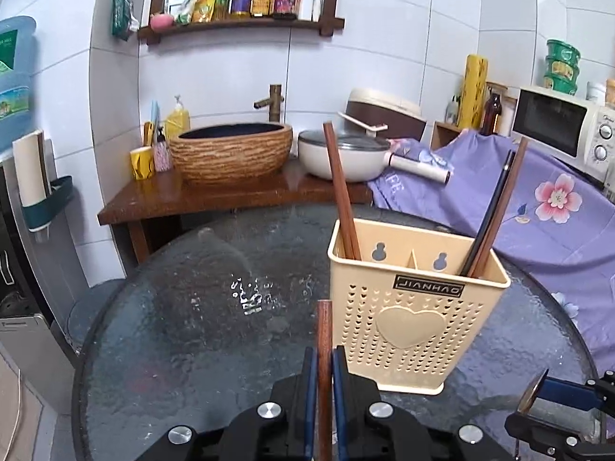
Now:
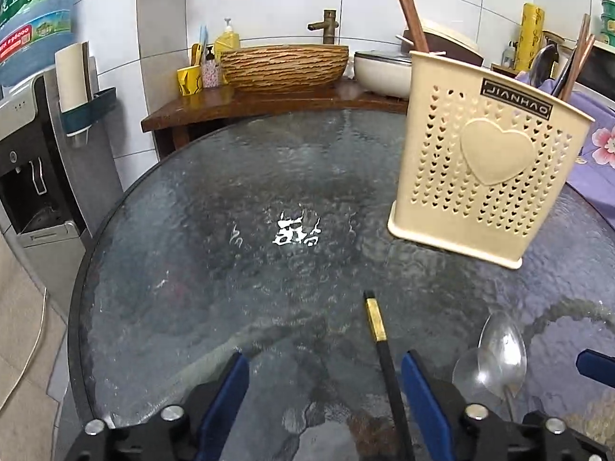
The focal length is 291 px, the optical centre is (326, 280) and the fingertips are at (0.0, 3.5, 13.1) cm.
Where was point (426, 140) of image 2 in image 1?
[346, 323]
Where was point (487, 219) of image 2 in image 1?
[406, 367]
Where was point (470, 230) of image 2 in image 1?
[392, 375]
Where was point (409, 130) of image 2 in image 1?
[332, 313]
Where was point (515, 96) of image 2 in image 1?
[427, 284]
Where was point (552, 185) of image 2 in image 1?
[464, 339]
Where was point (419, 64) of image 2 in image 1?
[336, 268]
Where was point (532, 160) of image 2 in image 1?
[444, 327]
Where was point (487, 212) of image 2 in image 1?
[405, 363]
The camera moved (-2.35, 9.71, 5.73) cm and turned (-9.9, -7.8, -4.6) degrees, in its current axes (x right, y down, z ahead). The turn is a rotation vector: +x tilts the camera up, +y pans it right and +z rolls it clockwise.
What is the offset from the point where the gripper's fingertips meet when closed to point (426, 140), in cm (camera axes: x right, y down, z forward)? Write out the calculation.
In image 1: (346, 323)
Lens distortion: too large to triangulate
Depth ≈ 18.1 cm
Right of the camera ≈ 7.1 cm
Down from the camera ≈ -9.9 cm
From the fingertips = (right, down, depth) − fingertips = (7.1, -9.9, 18.1) − (0.0, 3.5, 13.1) = (7.1, -13.4, 5.0) cm
If I closed now, would that point be between the fingertips? no
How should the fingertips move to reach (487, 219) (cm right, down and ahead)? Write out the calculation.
In image 1: (406, 367)
Lens distortion: too large to triangulate
Depth ≈ 20.9 cm
Right of the camera ≈ 13.2 cm
Down from the camera ≈ -5.0 cm
From the fingertips = (right, down, depth) − fingertips = (13.2, -5.0, 20.9) − (0.0, 3.5, 13.1) = (13.2, -8.5, 7.8) cm
If I closed now, would that point be between the fingertips? no
